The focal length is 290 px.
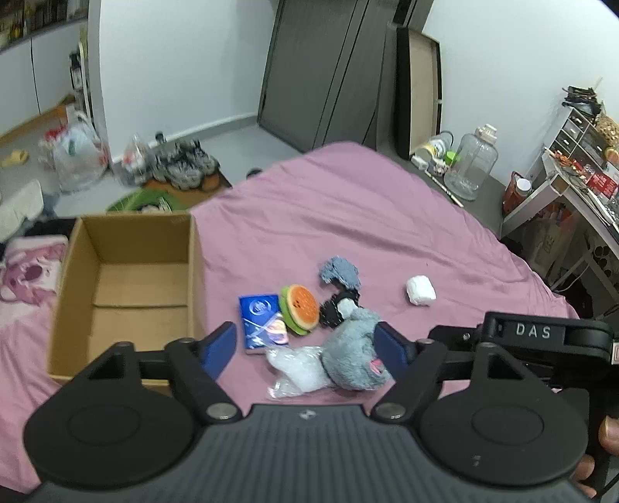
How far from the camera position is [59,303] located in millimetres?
203

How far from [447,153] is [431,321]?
66.1 centimetres

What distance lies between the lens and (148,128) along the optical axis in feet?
3.50

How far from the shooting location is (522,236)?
31.89 inches

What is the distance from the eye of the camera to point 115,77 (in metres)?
0.77

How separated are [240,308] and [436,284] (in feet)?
1.01

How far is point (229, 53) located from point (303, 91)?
0.42 metres

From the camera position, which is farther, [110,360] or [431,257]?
[431,257]

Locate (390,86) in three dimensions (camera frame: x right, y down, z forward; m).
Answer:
(0.228, -0.463, 0.653)

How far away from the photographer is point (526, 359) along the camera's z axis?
0.405 feet

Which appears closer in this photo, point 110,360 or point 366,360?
point 110,360

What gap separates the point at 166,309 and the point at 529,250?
3.426ft

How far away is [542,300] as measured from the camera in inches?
17.97

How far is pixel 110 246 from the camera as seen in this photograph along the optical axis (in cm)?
30.7

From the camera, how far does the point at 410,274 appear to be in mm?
440

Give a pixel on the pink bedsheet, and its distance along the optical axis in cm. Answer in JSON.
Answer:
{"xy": [348, 216], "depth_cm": 48.8}

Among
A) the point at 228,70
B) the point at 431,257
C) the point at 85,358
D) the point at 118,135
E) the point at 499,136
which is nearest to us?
the point at 85,358

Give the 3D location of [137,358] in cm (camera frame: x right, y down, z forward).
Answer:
(-5.6, 3.3, 8.0)
